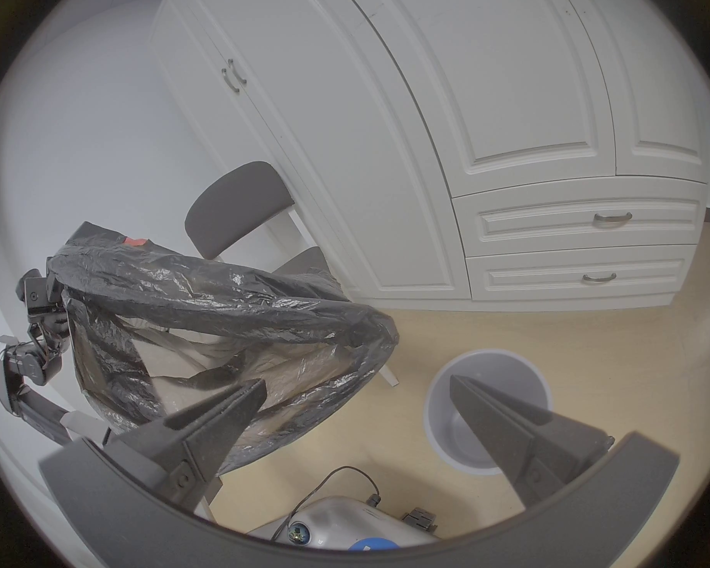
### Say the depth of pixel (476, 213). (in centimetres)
approx. 42.4 cm

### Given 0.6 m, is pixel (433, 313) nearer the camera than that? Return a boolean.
false

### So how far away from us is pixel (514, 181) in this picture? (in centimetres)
approx. 32.7 cm

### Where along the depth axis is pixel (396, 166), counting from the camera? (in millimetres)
approx. 432 mm

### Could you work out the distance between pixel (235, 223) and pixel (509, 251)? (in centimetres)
approx. 82.5 cm

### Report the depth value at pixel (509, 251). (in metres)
approx. 0.442 m

